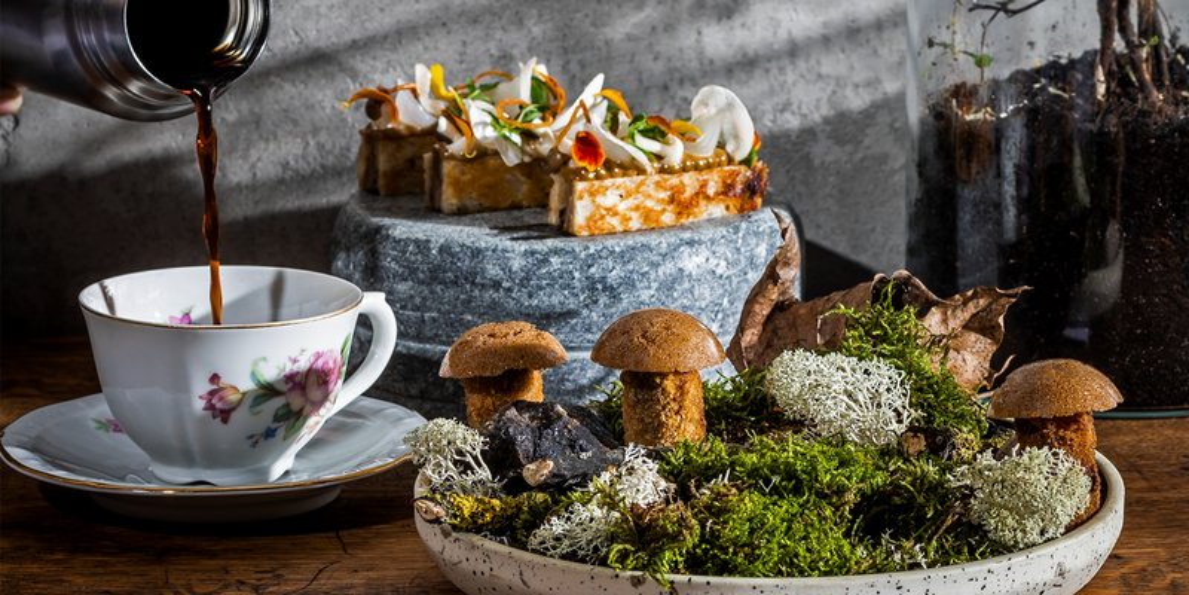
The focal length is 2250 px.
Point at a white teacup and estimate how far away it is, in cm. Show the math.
Location: (231, 365)
Edges: (100, 374), (391, 353)
Apparent size = sqrt((391 - 100)^2 + (374 - 353)^2) = 292 px
Physical size ≈ 10.2 cm
Depth = focal length * physical size / apparent size = 2250 * 10.2 / 292 = 78.6 cm
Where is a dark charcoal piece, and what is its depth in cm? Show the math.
Location: (547, 442)
Edges: (483, 435), (620, 455)
Apparent size = sqrt((620 - 483)^2 + (455 - 435)^2) = 138 px
Physical size ≈ 4.5 cm
Depth = focal length * physical size / apparent size = 2250 * 4.5 / 138 = 73.4 cm
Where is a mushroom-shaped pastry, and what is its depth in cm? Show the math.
Location: (1058, 412)
Edges: (1027, 365), (1100, 502)
Apparent size = sqrt((1100 - 1027)^2 + (502 - 365)^2) = 155 px
Physical size ≈ 5.0 cm
Depth = focal length * physical size / apparent size = 2250 * 5.0 / 155 = 72.6 cm
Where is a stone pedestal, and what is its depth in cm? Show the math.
Location: (532, 283)
Edges: (336, 274), (760, 274)
Apparent size = 760 - 336 = 424 px
Physical size ≈ 17.5 cm
Depth = focal length * physical size / apparent size = 2250 * 17.5 / 424 = 92.9 cm
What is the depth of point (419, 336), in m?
0.94
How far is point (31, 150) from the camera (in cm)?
112.0
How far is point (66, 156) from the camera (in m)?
1.12
